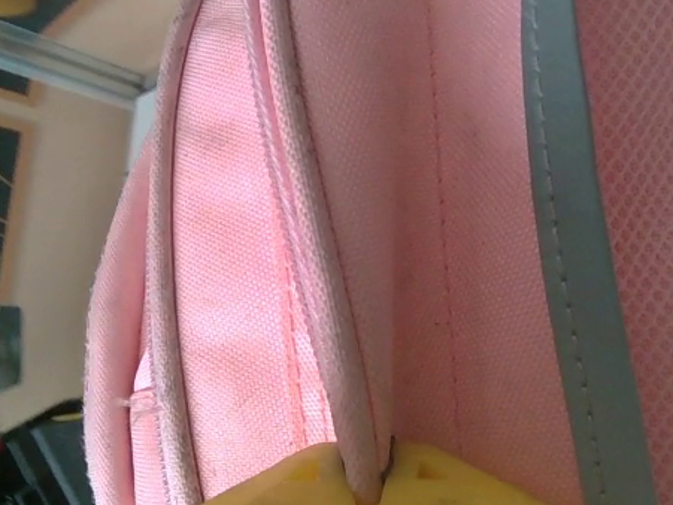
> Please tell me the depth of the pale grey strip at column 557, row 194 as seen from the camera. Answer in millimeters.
94 mm
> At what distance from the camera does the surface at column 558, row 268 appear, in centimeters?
9.3 cm
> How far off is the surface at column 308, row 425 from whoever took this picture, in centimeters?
10.5 cm
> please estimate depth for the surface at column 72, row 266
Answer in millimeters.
736 mm
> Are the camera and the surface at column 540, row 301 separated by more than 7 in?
no
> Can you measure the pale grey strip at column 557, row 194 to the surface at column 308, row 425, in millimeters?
58 mm
